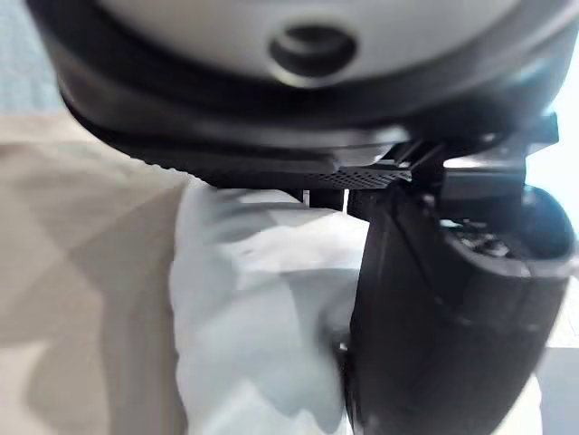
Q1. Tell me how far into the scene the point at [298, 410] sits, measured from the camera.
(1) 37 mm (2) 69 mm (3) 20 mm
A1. (2) 69 mm

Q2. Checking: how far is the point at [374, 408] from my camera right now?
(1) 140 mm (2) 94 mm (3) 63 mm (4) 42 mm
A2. (3) 63 mm

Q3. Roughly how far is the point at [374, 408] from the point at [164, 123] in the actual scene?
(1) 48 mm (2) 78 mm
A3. (2) 78 mm

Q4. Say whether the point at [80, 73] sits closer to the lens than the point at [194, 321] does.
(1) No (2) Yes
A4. (2) Yes

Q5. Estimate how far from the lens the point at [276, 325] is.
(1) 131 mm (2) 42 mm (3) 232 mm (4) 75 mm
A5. (4) 75 mm

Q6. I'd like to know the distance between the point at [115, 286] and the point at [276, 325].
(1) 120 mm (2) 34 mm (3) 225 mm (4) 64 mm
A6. (4) 64 mm

